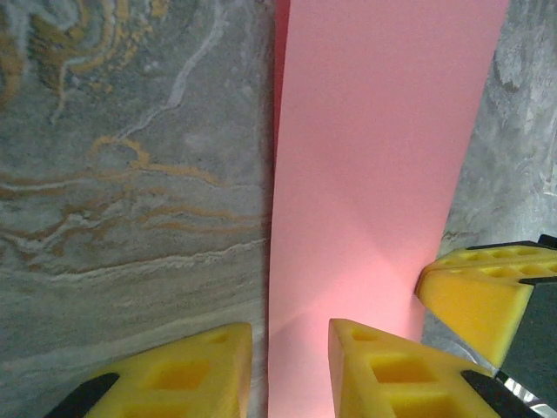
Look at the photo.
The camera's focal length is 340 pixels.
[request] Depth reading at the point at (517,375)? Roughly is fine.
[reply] 5 inches.
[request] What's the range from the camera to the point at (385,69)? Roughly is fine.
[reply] About 4 inches from the camera.
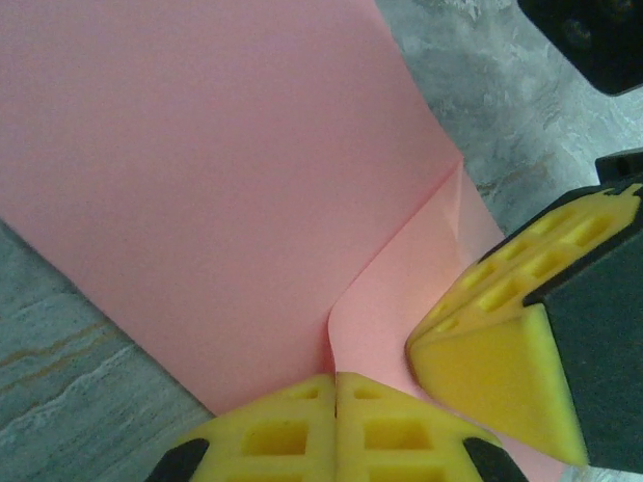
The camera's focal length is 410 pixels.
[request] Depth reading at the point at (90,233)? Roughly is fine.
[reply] 3 inches.
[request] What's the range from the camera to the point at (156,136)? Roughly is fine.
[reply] About 3 inches from the camera.
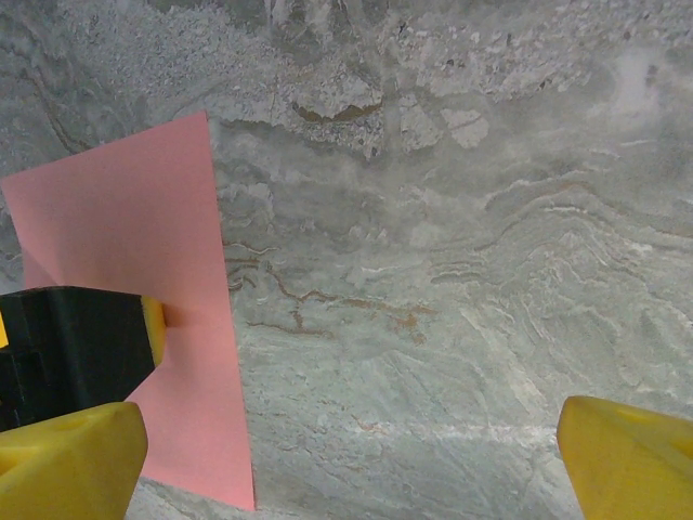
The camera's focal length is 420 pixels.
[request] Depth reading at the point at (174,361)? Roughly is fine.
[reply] 9 inches.
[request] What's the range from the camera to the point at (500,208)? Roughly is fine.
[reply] About 5 inches from the camera.
